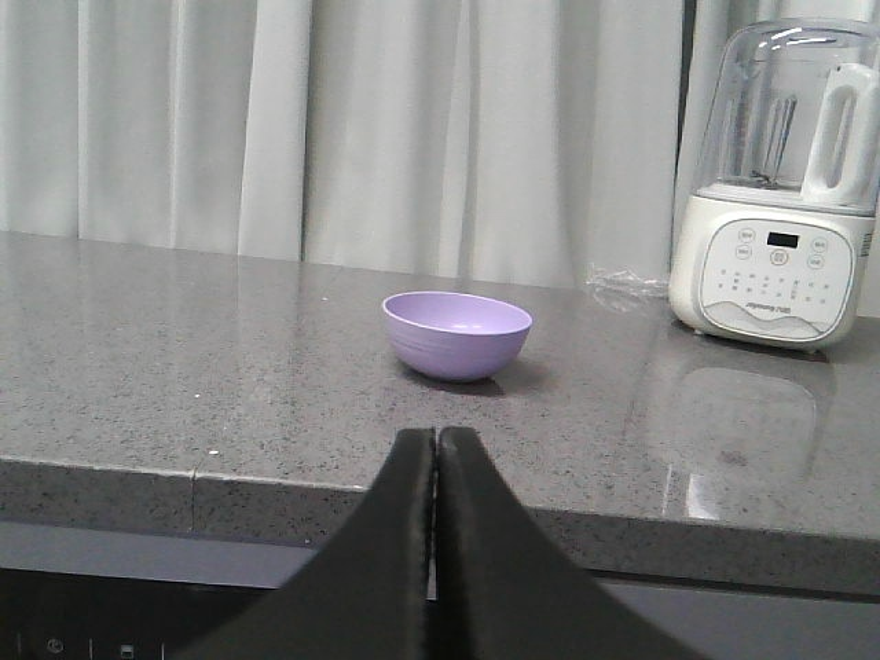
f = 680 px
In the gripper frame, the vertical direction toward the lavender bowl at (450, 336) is down.
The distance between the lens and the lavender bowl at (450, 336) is 54 cm.
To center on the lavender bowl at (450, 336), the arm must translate right.
